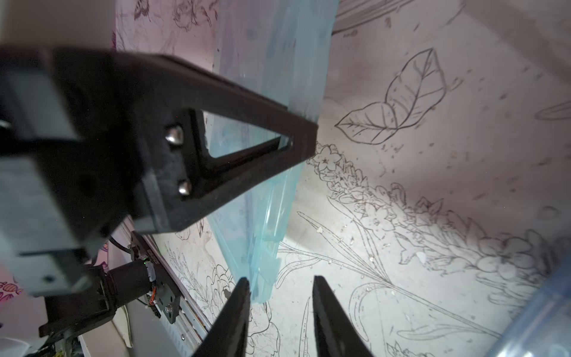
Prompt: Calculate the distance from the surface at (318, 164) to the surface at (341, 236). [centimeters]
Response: Close to 5.6 centimeters.

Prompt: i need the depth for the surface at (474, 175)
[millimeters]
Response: Estimated at 107 millimeters.

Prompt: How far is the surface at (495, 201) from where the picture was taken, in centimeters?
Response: Roughly 10.4 centimeters.

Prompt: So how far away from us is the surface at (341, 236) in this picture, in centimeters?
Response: About 15.7 centimeters.

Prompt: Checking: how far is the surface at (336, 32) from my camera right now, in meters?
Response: Approximately 0.143 meters.

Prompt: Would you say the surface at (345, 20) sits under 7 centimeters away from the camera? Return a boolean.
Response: false

